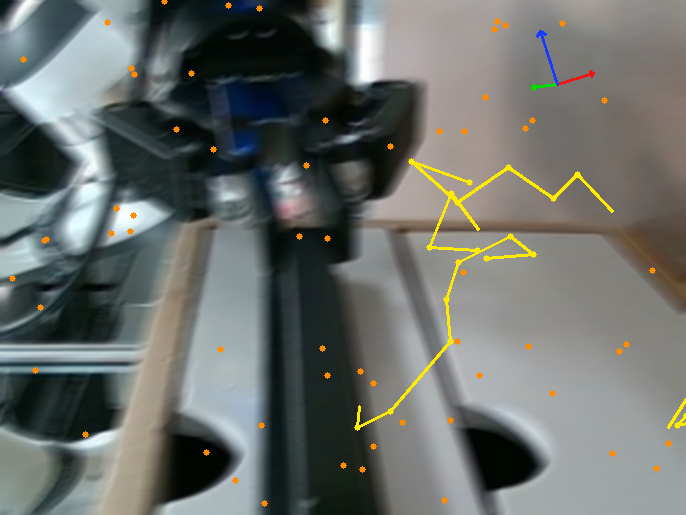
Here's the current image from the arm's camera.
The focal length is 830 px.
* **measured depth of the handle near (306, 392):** 184 mm
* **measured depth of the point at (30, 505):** 737 mm
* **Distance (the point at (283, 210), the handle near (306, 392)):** 113 mm
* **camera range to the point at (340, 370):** 192 mm
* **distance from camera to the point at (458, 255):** 332 mm
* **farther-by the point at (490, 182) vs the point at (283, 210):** 351 mm
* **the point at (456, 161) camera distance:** 749 mm
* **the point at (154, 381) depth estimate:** 244 mm
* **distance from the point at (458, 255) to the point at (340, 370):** 150 mm
